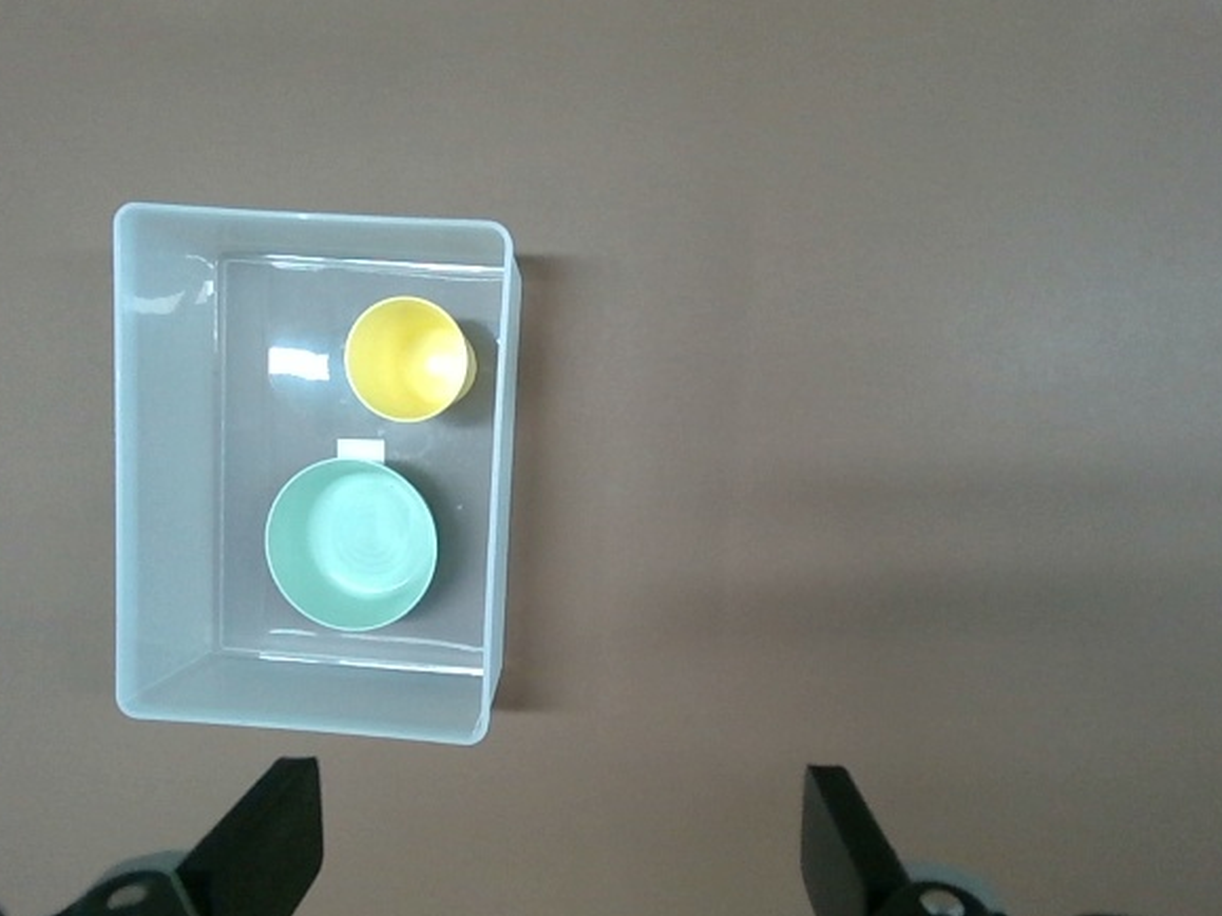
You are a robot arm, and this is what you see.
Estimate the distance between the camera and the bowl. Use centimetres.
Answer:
60.4
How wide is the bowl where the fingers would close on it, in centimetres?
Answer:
11.9
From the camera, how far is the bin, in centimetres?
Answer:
54.7
